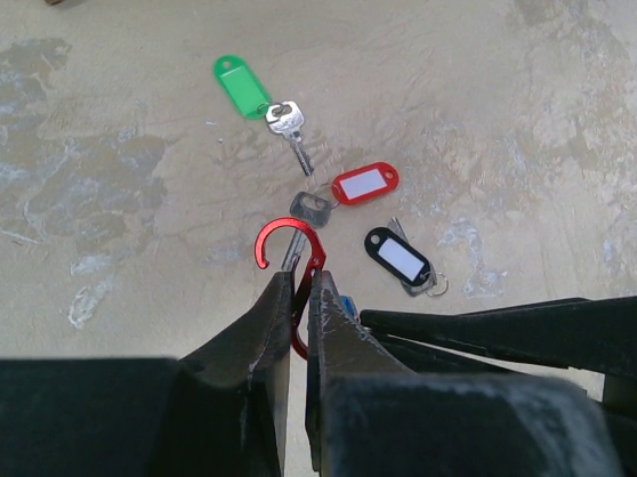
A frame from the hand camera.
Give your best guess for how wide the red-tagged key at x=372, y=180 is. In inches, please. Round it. ~1 in.
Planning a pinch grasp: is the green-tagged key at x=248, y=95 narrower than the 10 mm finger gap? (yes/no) No.
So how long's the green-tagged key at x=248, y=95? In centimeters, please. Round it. ~5 cm.
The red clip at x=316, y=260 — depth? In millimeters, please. ~145 mm.
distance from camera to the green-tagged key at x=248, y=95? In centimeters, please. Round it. ~29 cm.
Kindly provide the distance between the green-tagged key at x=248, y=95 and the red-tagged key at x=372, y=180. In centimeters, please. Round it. ~10 cm.
